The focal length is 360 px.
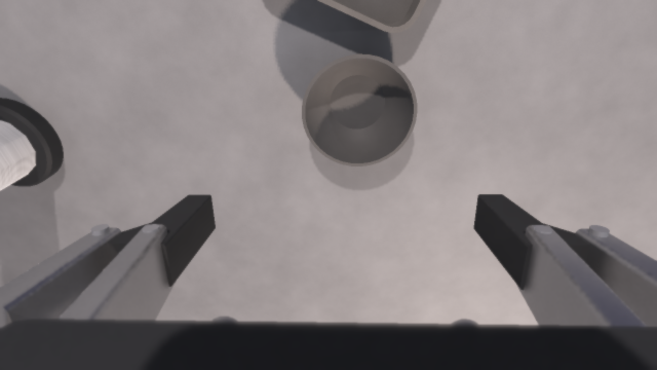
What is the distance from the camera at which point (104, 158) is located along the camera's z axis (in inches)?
14.88

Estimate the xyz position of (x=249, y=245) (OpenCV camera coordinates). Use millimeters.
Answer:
(-94, 72, 428)

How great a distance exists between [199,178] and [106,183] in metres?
0.105

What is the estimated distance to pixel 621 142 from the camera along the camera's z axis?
351mm

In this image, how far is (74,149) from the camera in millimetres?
374

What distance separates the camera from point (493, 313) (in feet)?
1.544

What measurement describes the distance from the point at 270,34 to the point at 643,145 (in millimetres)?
374

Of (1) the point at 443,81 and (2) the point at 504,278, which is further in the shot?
(2) the point at 504,278

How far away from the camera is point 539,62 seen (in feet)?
1.043

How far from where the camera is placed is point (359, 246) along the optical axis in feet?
1.389

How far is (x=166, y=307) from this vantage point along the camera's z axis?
484 millimetres

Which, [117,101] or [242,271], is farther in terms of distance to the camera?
[242,271]

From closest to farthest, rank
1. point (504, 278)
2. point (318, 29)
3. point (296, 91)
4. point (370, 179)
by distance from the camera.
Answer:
point (318, 29), point (296, 91), point (370, 179), point (504, 278)

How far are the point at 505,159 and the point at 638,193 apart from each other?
151mm

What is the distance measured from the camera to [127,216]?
0.413m

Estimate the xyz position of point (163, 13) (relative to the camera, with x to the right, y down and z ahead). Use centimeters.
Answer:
(-14.2, -14.7, 30.9)

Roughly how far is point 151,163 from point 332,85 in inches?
8.24
